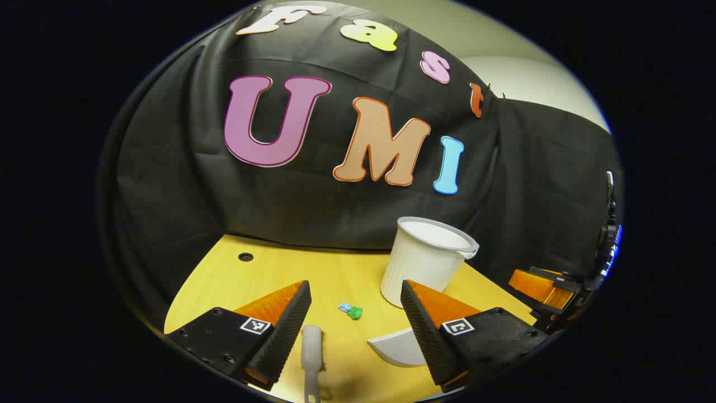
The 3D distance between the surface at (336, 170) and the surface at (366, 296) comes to 418 mm.
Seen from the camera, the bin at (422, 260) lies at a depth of 343 mm.
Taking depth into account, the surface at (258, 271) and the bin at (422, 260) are 446 mm apart.
